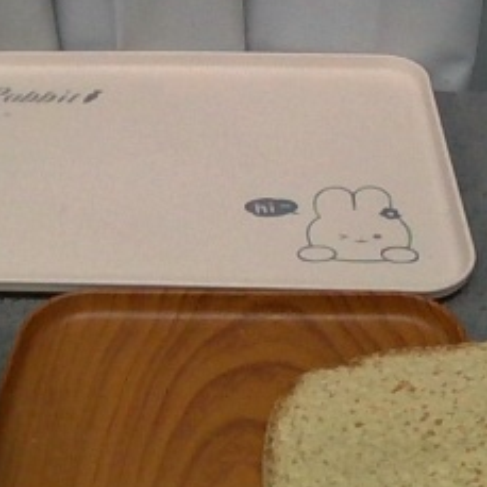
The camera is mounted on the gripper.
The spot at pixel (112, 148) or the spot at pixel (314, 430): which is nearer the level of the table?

The spot at pixel (112, 148)

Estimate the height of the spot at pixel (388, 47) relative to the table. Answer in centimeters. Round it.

3 cm

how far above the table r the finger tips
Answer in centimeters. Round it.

25 cm

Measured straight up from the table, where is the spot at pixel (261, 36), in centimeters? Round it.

3 cm

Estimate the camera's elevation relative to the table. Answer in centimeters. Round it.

32 cm

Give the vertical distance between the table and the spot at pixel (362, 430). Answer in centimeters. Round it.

3 cm

